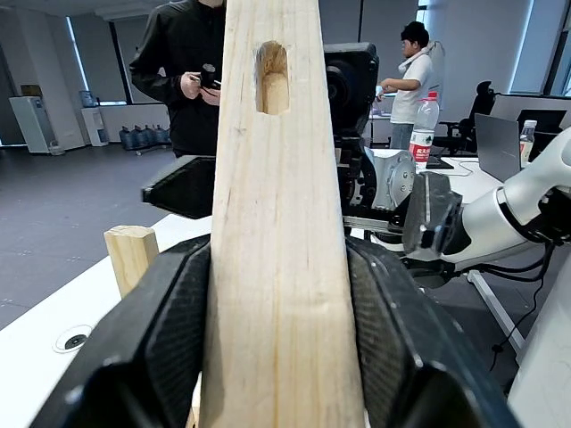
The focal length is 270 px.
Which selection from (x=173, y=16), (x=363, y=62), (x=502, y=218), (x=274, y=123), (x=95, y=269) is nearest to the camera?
(x=274, y=123)

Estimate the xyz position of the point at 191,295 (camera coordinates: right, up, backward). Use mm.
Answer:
(-24, -17, -68)

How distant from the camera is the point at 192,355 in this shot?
68 mm

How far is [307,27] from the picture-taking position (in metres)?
0.108

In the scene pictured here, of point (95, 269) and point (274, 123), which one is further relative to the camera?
point (95, 269)

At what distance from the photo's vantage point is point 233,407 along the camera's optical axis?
6.6cm

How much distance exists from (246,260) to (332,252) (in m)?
0.025

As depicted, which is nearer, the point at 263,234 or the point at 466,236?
the point at 263,234

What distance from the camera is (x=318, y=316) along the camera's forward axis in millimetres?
73

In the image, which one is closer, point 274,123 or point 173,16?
point 274,123

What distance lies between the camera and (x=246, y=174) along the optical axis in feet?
0.293

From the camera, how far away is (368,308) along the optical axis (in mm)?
67

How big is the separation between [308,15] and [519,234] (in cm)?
27.7

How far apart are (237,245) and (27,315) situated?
611mm

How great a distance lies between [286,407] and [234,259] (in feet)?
0.131

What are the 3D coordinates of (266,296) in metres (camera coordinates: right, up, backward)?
(-0.006, -0.019, -0.075)

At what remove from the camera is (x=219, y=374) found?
2.72 inches

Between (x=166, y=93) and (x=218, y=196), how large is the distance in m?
1.156

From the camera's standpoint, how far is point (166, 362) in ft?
0.186

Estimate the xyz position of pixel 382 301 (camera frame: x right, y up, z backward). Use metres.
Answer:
(0.021, -0.016, -0.060)

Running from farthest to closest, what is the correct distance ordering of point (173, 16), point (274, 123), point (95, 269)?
point (173, 16)
point (95, 269)
point (274, 123)

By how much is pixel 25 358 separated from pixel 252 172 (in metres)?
0.528

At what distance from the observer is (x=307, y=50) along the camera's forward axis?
0.105 m
